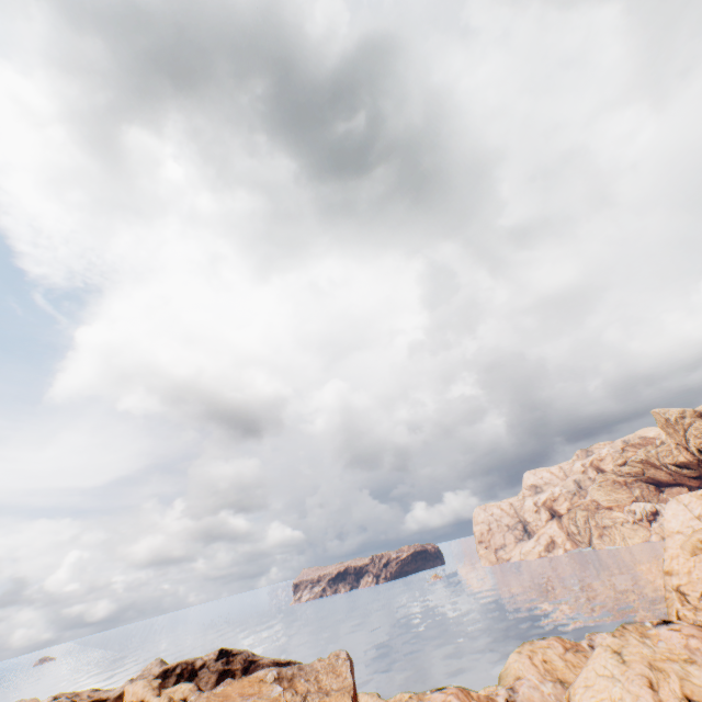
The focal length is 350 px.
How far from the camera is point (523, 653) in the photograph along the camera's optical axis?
137 feet

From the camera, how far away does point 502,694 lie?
27266 mm

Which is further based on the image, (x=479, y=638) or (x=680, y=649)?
(x=479, y=638)

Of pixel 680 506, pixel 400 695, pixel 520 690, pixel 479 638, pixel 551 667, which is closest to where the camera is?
pixel 520 690

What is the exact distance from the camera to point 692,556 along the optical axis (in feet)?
204

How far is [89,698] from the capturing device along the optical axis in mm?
73500

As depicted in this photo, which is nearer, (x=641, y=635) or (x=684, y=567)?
(x=641, y=635)

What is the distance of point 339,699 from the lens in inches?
2051

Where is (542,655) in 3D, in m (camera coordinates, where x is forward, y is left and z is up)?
(40.84, -22.27, -35.42)

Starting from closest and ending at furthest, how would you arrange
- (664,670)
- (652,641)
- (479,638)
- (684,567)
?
(664,670) < (652,641) < (684,567) < (479,638)

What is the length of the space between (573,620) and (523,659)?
5233cm

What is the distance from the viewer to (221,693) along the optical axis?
45.4 meters

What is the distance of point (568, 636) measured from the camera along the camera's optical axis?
69188 millimetres

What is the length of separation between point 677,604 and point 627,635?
58110 millimetres

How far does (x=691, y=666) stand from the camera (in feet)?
63.6

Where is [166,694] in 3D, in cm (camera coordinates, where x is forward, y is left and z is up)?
(6456, 3400, -6325)

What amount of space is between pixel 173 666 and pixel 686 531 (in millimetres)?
108573

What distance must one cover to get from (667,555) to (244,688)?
7580 centimetres

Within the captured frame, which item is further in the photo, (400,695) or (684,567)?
(684,567)

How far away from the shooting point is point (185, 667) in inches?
3110

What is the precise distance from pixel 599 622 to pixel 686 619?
19993 mm

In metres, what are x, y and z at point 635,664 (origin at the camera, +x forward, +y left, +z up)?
(20.17, -16.36, -18.00)

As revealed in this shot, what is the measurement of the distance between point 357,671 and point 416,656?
533 inches
